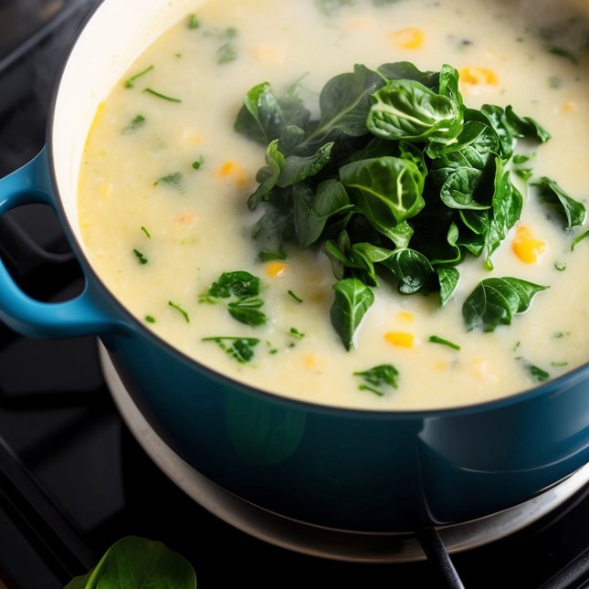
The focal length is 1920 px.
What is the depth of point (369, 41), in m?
0.845
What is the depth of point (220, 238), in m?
0.775
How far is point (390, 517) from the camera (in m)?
0.724
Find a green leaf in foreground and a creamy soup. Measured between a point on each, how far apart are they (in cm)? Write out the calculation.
Green leaf in foreground: pixel (499, 301), depth ~ 74.1 cm
Creamy soup: pixel (474, 272), depth ~ 75.9 cm
Gap across the image ~ 1.3 cm
Depth gap = 75.9 - 74.1 = 1.8 cm
Straight-line distance = sqrt(gap across the image**2 + depth gap**2) = sqrt(1.3**2 + 1.8**2) = 2.2 cm
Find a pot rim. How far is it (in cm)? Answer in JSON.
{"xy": [417, 411], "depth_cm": 66.0}
